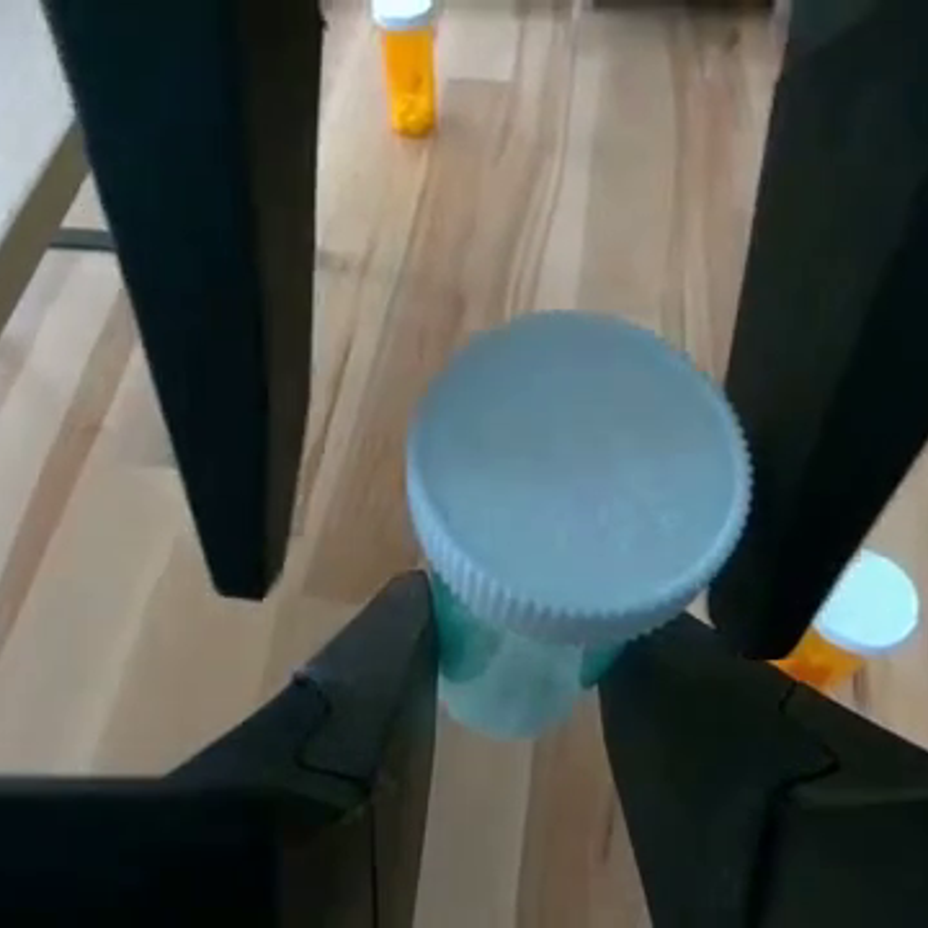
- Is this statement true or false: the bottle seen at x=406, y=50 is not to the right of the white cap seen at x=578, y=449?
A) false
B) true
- B
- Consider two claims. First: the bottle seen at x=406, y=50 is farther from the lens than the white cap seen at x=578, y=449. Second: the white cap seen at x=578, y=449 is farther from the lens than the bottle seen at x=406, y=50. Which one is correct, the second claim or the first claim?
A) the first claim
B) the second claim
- A
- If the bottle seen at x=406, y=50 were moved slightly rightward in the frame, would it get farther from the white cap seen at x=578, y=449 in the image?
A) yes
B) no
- B
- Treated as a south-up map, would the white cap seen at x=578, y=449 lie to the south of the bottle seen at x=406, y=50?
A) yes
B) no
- B
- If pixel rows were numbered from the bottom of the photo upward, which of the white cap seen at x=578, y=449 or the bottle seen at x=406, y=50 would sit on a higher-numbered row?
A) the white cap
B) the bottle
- B
